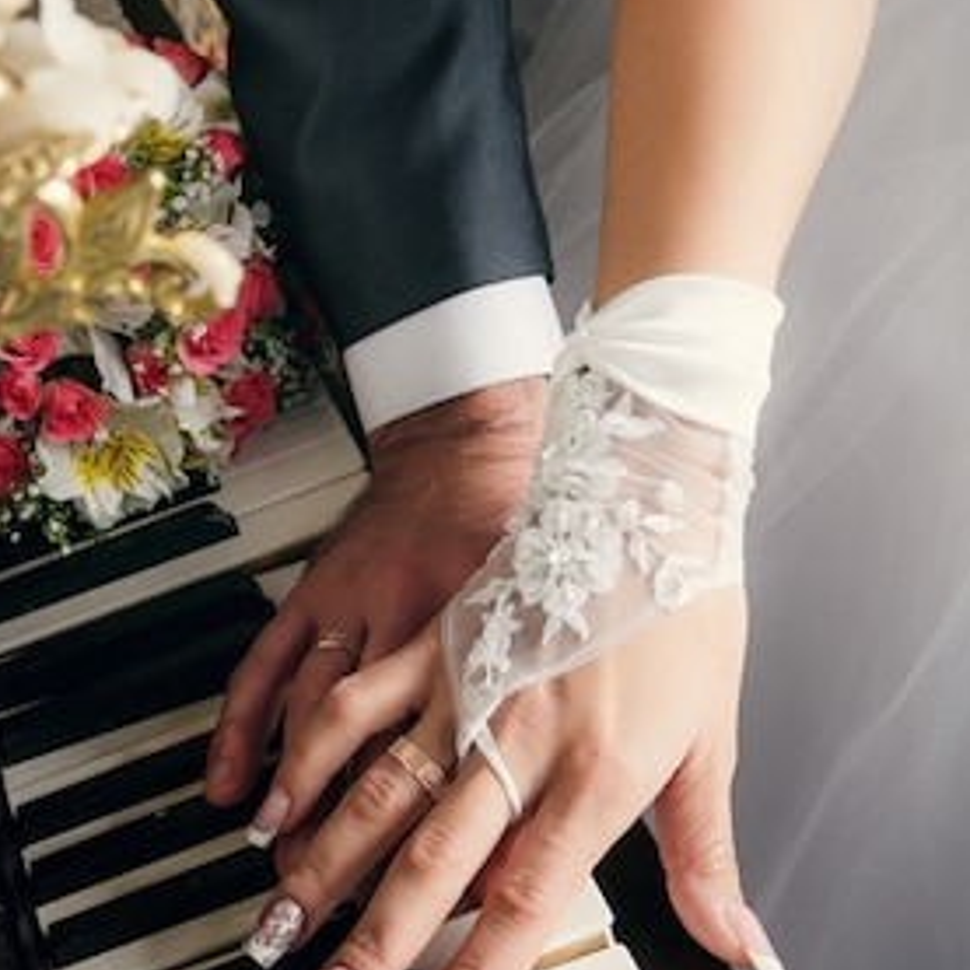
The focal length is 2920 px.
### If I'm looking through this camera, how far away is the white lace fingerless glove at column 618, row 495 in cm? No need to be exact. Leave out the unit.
71

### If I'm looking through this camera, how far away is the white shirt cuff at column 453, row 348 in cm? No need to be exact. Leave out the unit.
81

